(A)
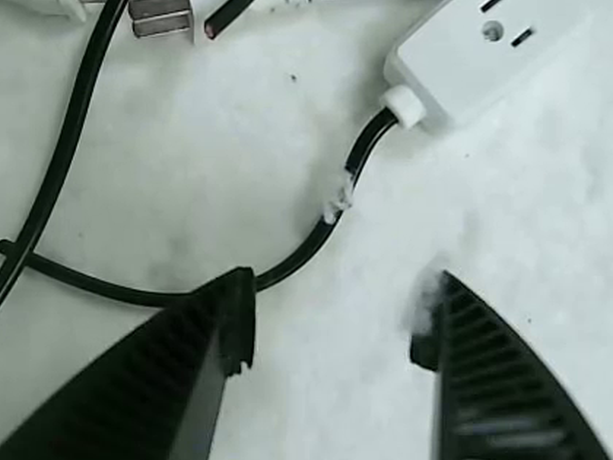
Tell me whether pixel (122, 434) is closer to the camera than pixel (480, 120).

Yep.

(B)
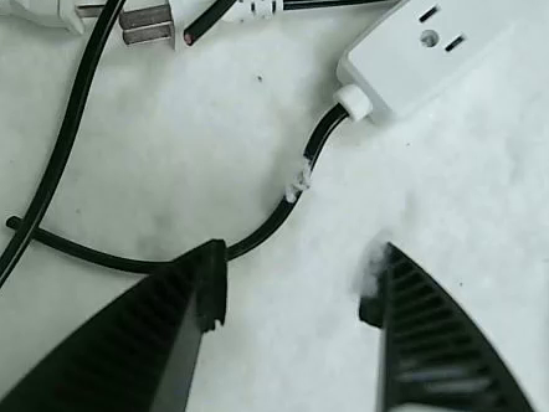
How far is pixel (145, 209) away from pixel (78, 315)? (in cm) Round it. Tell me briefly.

The estimated distance from pixel (78, 315) to pixel (145, 209) is 4 centimeters.

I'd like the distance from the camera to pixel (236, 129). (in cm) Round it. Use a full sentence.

In this image, the depth of pixel (236, 129) is roughly 19 centimeters.

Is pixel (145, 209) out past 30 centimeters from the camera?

Nope.

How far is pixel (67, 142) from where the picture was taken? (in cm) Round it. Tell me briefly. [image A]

Measured from the camera, pixel (67, 142) is 17 centimeters away.

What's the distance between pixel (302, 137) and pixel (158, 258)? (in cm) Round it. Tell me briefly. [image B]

Pixel (302, 137) and pixel (158, 258) are 6 centimeters apart.

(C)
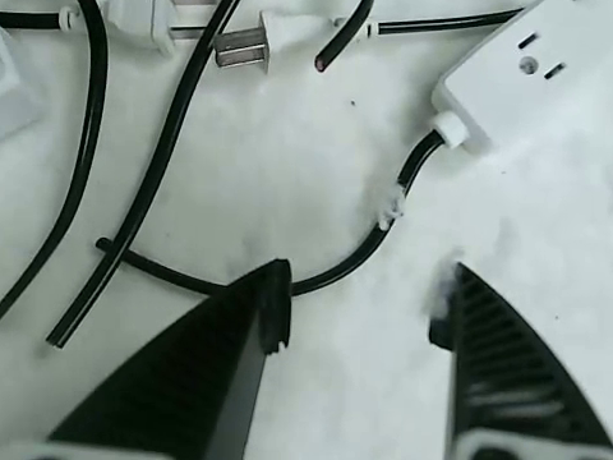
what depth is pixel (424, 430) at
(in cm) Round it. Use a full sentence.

In this image, the depth of pixel (424, 430) is roughly 17 centimeters.

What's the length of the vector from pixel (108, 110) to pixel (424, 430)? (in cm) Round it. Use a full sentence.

A string stretched from pixel (108, 110) to pixel (424, 430) would measure 14 centimeters.

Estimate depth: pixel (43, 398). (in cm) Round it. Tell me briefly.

Judging by eye, pixel (43, 398) is 18 centimeters from the camera.

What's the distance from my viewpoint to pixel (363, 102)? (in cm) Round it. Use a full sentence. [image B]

From where the picture was taken, pixel (363, 102) is about 17 centimeters away.

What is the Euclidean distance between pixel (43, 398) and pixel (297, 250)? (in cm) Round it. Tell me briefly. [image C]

As the crow flies, pixel (43, 398) to pixel (297, 250) is 9 centimeters.

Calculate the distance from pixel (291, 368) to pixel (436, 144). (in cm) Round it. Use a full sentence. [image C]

The real-world distance between pixel (291, 368) and pixel (436, 144) is approximately 8 centimeters.

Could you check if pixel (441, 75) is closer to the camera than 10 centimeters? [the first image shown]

Nope.

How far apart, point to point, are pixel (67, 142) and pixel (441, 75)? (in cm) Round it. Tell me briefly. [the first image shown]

The straight-line distance between pixel (67, 142) and pixel (441, 75) is 10 centimeters.

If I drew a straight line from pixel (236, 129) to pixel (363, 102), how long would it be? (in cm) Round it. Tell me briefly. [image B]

As the crow flies, pixel (236, 129) to pixel (363, 102) is 4 centimeters.

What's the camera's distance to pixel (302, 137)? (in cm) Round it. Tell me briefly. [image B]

Pixel (302, 137) has a depth from the camera of 19 centimeters.

